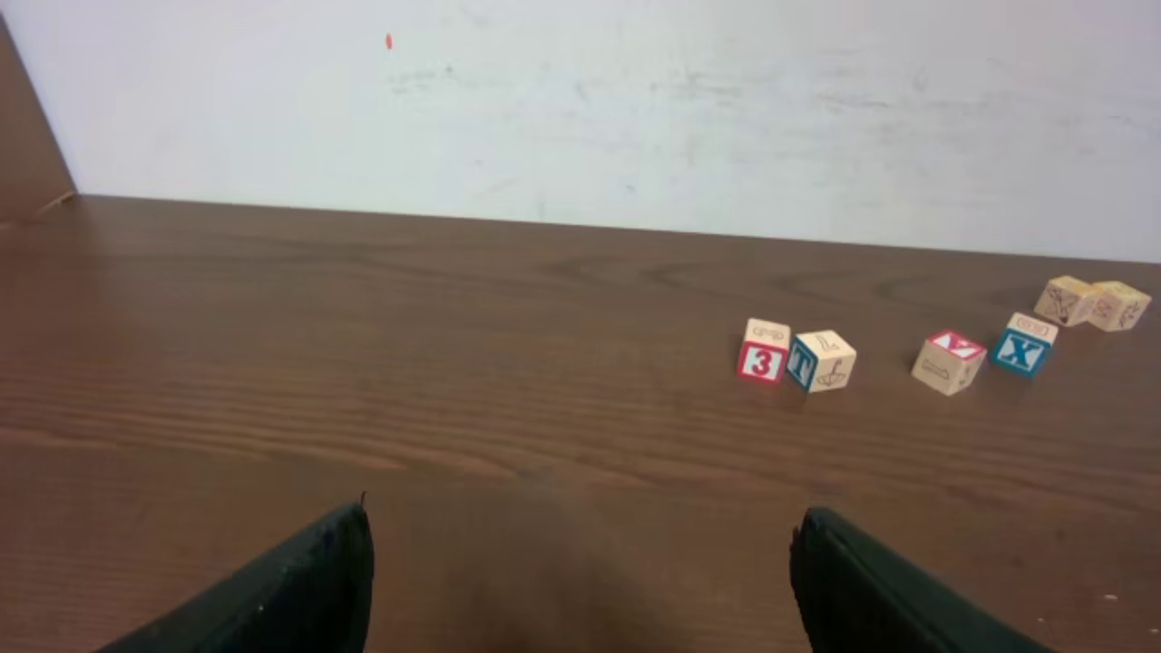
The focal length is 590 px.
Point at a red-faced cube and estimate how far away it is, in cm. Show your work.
Position in the image: (949, 363)
Edge pixels: (934, 389), (961, 336)
Apparent size = √((961 - 934)² + (389 - 336)²) = 59 px
Real size ≈ 4.0 cm
Depth = focal length · real size / apparent size = 590 · 4.0 / 59 = 40.0 cm
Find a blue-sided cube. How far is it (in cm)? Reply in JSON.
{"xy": [1025, 341], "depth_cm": 41.5}
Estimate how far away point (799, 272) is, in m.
0.545
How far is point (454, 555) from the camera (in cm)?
27.9
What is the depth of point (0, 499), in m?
0.294
